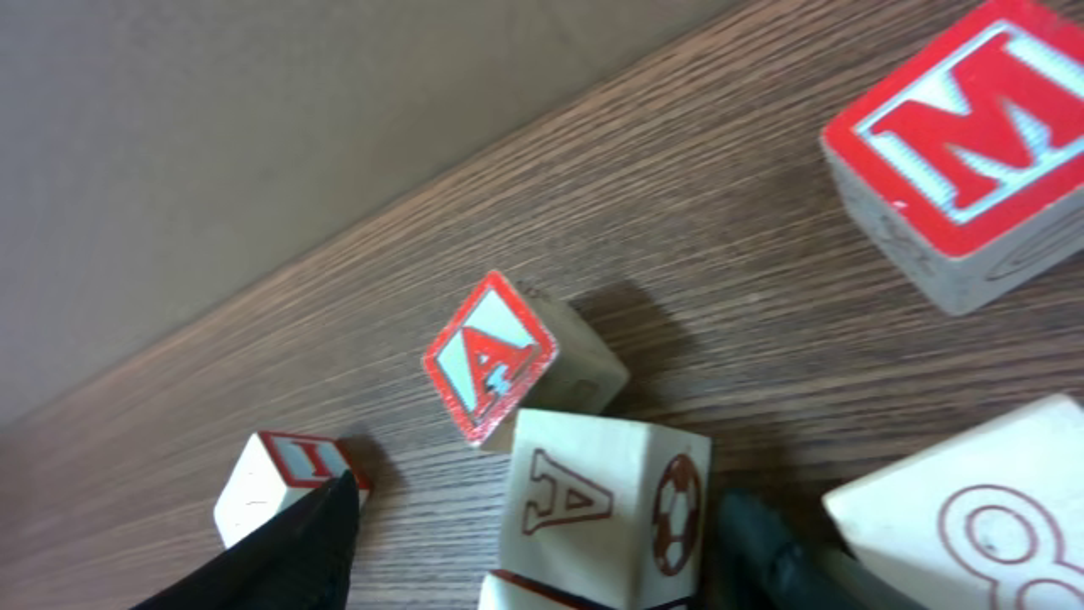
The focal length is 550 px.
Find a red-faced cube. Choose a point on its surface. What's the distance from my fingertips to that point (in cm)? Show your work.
Where the fingertips would meet: pixel (535, 505), depth ~ 9.5 cm
Red-faced cube: pixel (954, 146), depth ~ 7.6 cm
Ahead = object depth - fingertip depth = 7.6 - 9.5 = -1.9 cm
Right of the fingertips ~ 5.9 cm
Down from the fingertips ~ -5.7 cm
Total distance = sqrt(ahead**2 + right**2 + down**2) = sqrt((-1.9)**2 + 5.9**2 + (-5.7)**2) = 8.4 cm
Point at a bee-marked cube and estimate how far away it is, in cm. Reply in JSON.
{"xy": [288, 463], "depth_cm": 16.4}
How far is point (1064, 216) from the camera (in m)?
0.074
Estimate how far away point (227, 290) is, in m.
0.276
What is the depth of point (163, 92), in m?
0.159
